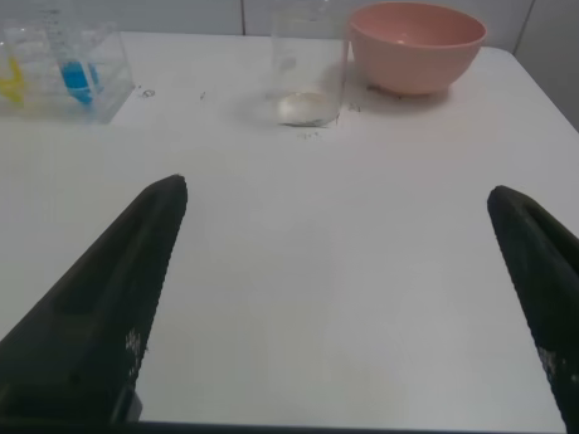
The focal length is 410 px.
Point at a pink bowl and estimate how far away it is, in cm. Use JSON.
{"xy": [404, 32], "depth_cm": 50.5}
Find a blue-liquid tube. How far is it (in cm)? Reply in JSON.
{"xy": [67, 44], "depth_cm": 37.4}
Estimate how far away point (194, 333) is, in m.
0.243
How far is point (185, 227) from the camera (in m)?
0.307
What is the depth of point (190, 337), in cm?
24.0
